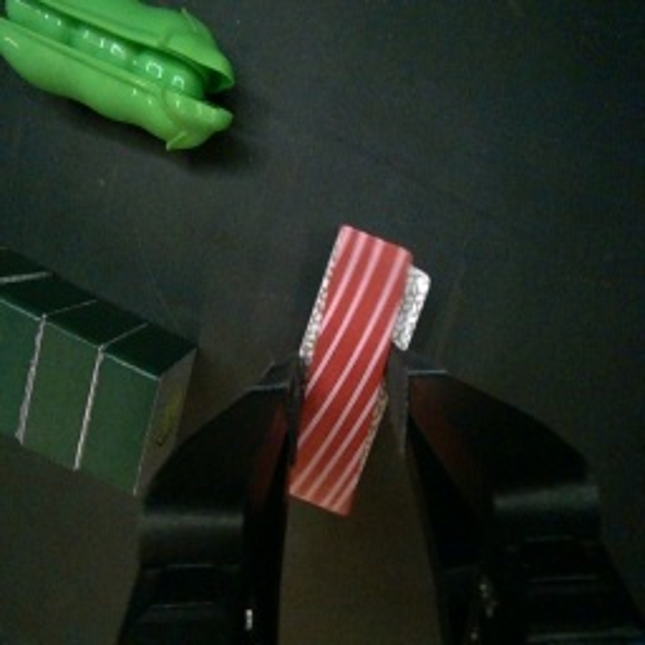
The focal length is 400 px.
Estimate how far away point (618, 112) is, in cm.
15.3
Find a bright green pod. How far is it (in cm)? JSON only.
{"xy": [127, 71], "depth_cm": 12.9}
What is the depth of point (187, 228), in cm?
16.1
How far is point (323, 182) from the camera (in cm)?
15.8
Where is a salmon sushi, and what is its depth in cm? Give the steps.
Position in the image: (351, 366)
Opposite edges: (300, 354), (380, 383)
Size in pixels = √((380 - 300)² + (383 - 354)²) = 85 px
Physical size ≈ 3.0 cm
Depth = focal length · physical size / size in pixels = 400 · 3.0 / 85 = 14.1 cm
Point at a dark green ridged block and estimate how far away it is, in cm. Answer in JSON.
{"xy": [89, 366], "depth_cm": 13.2}
